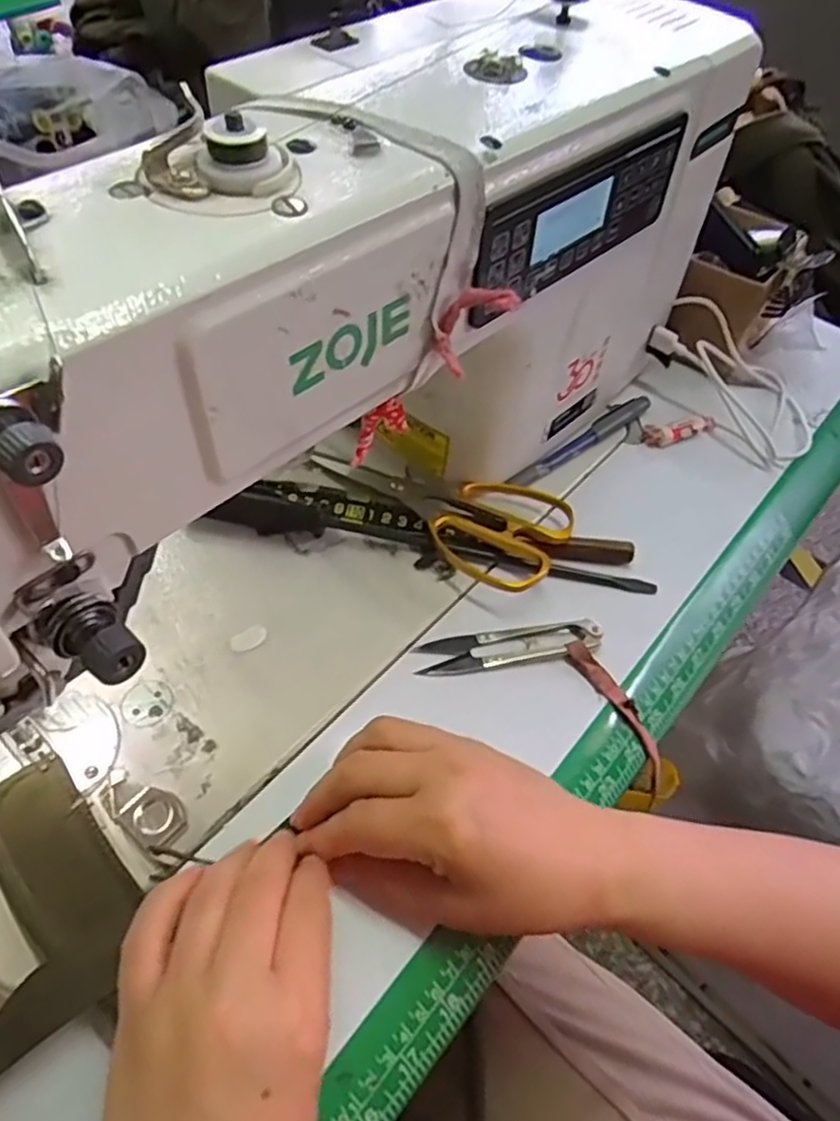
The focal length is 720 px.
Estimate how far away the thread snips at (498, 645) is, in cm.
38.8
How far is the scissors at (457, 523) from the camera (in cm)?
44.2
